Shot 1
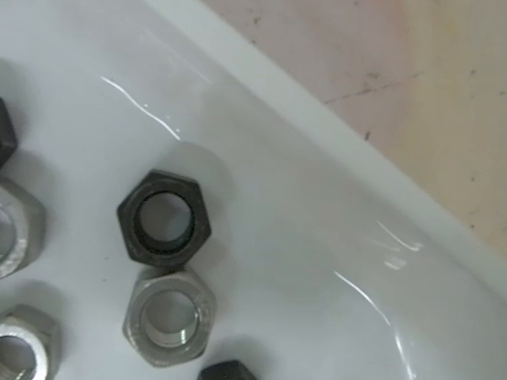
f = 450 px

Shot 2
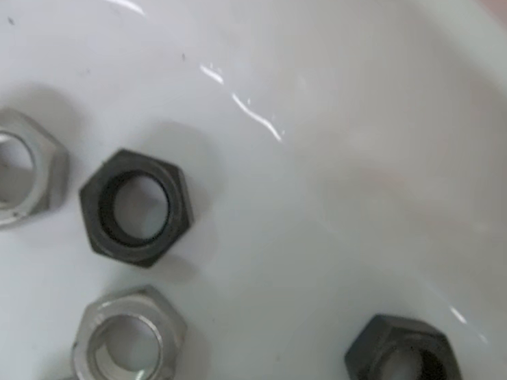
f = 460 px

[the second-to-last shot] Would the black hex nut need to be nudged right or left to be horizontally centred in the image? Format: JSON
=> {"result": "right"}
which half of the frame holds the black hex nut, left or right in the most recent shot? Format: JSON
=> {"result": "left"}
